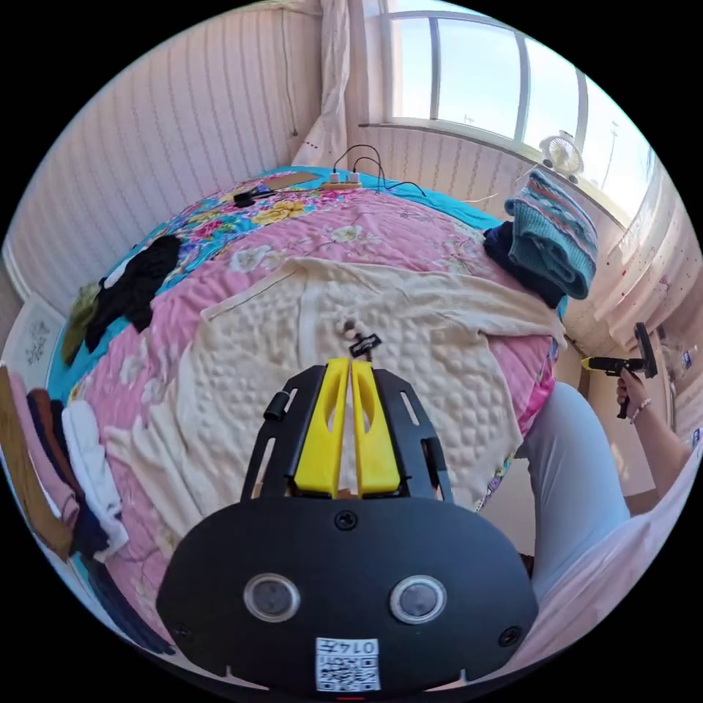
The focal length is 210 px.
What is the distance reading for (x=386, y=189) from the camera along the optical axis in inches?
31.13

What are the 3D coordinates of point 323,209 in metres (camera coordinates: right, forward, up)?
(-0.126, 0.693, 0.595)

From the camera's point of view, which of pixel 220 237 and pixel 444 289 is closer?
pixel 444 289

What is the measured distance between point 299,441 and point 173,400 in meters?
0.441

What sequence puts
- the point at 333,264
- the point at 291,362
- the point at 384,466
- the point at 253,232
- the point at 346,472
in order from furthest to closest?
the point at 253,232
the point at 333,264
the point at 291,362
the point at 346,472
the point at 384,466

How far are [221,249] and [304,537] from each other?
84.5cm

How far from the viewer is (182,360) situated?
1.200ft

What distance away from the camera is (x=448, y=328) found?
1.141 feet

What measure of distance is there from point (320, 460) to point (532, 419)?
45.2 cm

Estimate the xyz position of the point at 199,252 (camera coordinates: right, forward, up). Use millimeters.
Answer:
(-608, 606, 418)

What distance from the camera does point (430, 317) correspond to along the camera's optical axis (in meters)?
0.366

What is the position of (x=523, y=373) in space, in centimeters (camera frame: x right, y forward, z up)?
(35.0, 34.2, -2.9)

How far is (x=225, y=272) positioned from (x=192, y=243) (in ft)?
1.555

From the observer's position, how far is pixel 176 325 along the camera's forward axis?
1.327 feet

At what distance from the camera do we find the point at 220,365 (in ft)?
1.188

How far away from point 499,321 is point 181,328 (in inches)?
29.74

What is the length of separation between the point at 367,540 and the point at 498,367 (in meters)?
0.371

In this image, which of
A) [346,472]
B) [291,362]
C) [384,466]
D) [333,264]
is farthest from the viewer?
[333,264]

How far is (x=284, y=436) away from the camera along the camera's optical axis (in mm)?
74

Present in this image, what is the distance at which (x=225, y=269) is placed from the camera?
484 mm

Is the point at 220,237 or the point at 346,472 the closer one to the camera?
the point at 346,472

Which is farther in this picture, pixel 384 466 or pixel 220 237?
pixel 220 237

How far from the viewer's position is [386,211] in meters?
0.648
